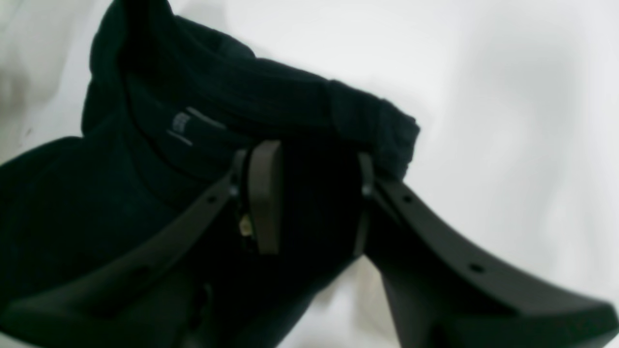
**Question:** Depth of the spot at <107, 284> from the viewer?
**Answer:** 2.0 in.

